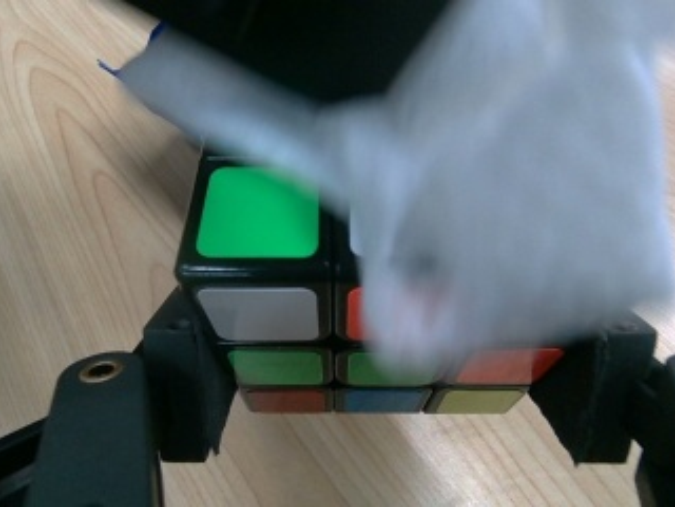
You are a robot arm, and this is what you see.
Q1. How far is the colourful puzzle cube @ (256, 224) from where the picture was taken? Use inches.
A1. Estimated at 2.6 inches.

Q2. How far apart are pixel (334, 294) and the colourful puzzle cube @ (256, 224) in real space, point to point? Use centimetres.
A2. It comes to 1.5 centimetres.

